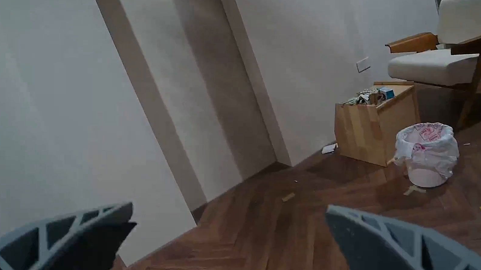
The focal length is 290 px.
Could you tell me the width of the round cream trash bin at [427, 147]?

305 millimeters, roughly.

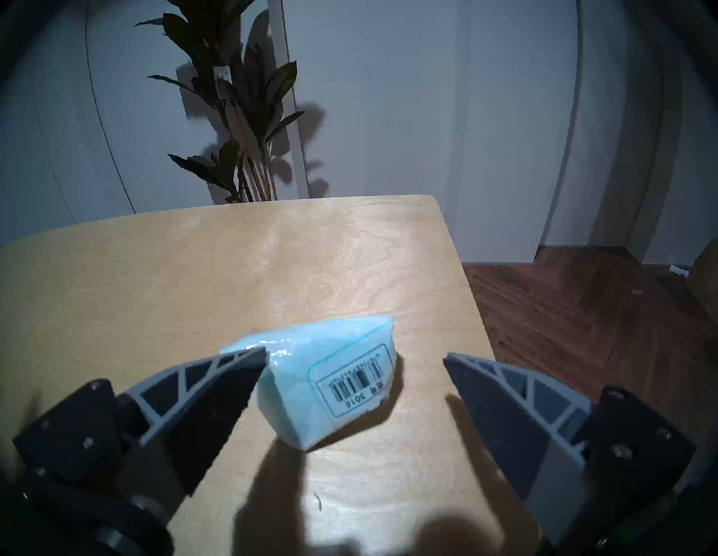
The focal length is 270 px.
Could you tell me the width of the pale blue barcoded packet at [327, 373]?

51 millimeters, roughly.

